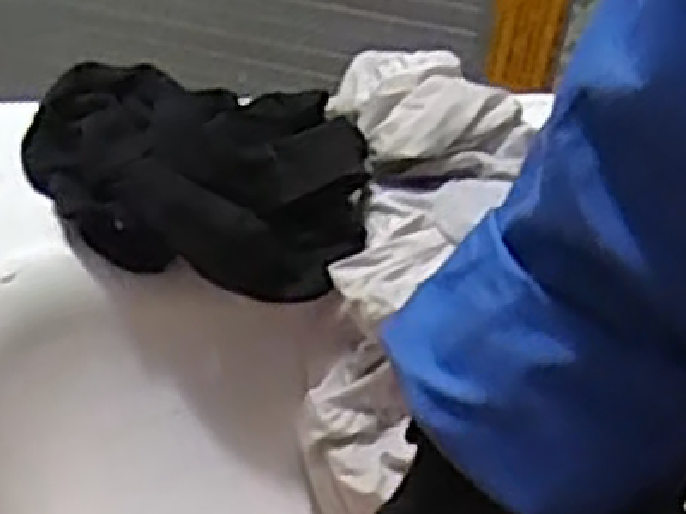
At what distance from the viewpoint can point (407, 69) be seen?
646 mm

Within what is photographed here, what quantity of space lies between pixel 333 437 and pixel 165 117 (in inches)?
7.22

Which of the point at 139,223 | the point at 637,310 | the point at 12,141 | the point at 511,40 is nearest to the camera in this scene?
the point at 637,310

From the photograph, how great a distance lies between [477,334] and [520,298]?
19 millimetres

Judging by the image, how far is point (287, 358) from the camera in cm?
62.2

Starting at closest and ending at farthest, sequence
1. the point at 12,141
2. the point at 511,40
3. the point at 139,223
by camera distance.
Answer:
the point at 139,223, the point at 12,141, the point at 511,40

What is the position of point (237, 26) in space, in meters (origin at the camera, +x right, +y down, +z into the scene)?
(-0.086, -0.188, 0.981)

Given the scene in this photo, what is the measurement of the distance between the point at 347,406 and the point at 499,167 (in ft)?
0.475

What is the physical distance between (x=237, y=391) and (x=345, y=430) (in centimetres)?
6.0

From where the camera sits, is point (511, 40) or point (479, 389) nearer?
point (479, 389)

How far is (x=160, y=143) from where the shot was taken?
59.5 cm

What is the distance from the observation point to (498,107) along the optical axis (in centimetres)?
62.8

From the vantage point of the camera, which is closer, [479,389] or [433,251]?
[479,389]

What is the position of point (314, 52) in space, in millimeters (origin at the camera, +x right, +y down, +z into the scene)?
(-23, -169, 993)

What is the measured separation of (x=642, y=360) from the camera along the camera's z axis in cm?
38.4

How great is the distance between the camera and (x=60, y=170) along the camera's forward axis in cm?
61.7

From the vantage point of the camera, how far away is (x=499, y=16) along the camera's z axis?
0.915 m

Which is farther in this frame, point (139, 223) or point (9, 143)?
point (9, 143)

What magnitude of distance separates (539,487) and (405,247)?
0.228 metres

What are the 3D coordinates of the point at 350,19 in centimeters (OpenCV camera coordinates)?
(0.6, -19.0, 96.8)

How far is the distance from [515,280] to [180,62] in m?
0.675

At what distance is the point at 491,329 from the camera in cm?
38.3

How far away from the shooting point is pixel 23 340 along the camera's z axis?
59.1 centimetres
